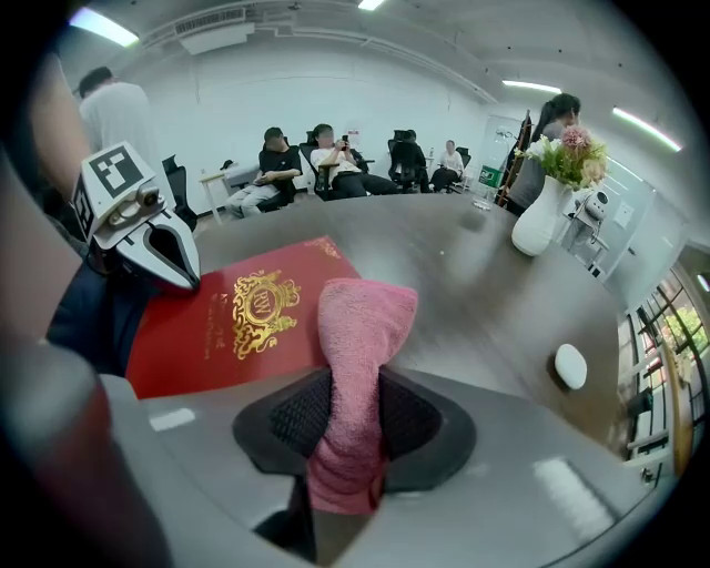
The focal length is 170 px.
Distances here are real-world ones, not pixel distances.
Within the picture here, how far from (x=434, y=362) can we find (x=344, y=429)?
113 millimetres

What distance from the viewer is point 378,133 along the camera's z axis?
2.396m

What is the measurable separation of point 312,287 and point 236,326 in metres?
0.081

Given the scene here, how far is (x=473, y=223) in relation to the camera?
0.414 meters

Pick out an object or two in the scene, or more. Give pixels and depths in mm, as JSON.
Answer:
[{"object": "bunched pink cloth", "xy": [354, 334], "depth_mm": 104}]

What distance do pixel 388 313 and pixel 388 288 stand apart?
1.9 centimetres

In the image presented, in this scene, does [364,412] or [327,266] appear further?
[327,266]

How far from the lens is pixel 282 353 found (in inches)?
4.61

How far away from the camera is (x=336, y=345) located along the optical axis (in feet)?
0.336

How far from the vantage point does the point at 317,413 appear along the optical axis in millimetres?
79

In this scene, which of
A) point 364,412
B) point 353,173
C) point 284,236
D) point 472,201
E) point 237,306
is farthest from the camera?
point 353,173

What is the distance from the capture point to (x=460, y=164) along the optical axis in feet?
8.734

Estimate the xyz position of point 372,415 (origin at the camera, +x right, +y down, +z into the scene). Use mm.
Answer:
(11, 81, 89)

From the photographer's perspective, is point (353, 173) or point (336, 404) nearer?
point (336, 404)

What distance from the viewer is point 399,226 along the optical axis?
0.362m

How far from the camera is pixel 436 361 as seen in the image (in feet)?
0.511

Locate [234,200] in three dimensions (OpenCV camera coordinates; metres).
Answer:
(-1.165, -0.831, 1.302)

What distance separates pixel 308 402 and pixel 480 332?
210 mm
